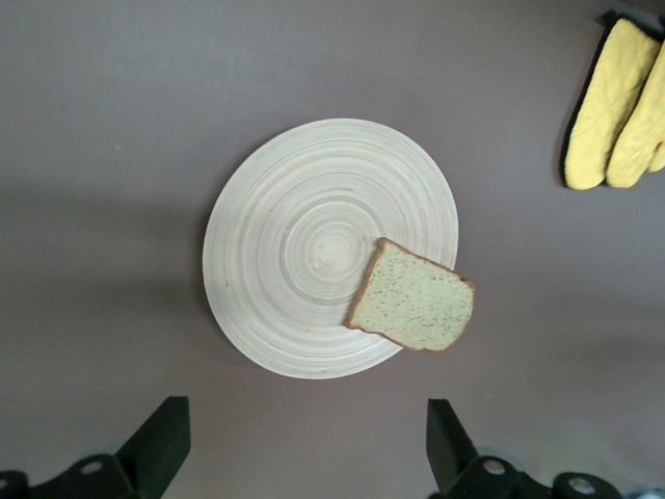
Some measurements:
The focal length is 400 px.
Operator: With respect to the picture, does the bread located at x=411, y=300 head down or up to reach the plate located at x=298, y=218?
Robot: up
Operator: Keeping the plate located at x=298, y=218 where it is, which way must the bread be moved to reach it, right or left?
Robot: left
